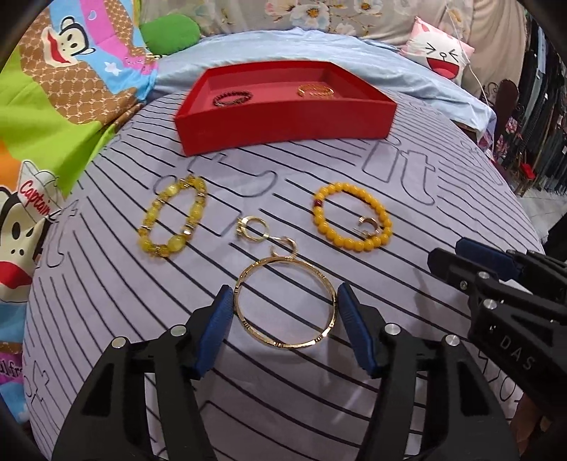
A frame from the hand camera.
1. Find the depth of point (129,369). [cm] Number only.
4.9
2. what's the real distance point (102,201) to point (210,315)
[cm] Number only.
20.5
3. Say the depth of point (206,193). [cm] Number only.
17.9
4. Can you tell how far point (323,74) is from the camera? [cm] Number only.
35.0
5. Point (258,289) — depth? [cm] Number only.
13.4
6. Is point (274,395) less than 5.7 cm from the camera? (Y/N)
N
